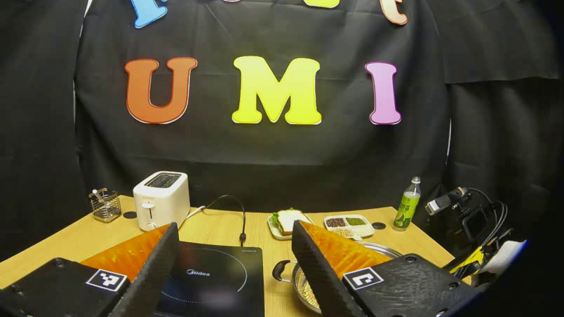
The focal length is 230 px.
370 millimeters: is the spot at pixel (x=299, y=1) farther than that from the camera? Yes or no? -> yes
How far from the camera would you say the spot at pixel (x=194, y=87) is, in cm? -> 73.4 centimeters
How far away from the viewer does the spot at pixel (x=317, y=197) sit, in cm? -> 88.4 centimeters
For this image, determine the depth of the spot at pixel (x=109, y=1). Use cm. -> 52.9 centimeters
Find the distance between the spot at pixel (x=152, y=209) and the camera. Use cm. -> 51.5 centimeters
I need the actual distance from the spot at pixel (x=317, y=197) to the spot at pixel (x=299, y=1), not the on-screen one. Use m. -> 0.921 meters
